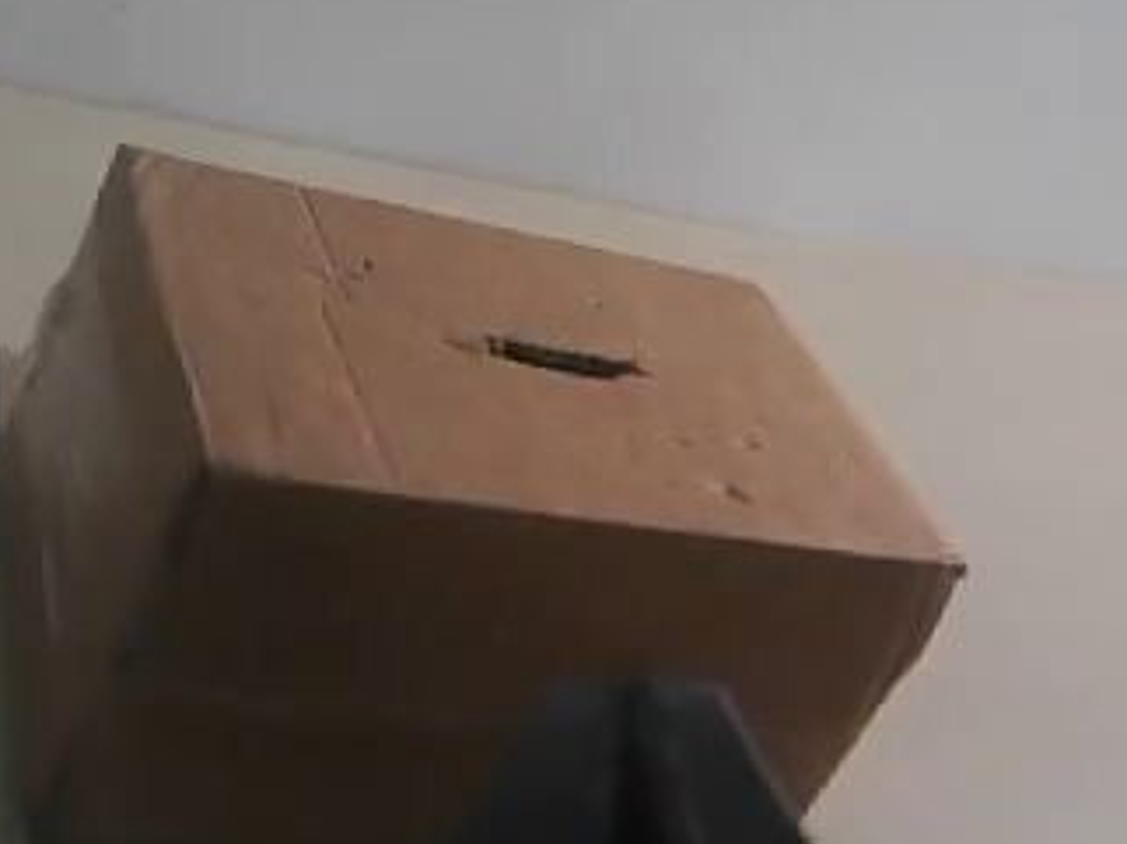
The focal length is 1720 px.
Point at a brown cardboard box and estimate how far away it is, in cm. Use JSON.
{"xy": [362, 474], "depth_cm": 34.1}
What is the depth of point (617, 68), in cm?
79.6
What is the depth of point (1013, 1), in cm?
87.5
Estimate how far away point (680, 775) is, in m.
0.099
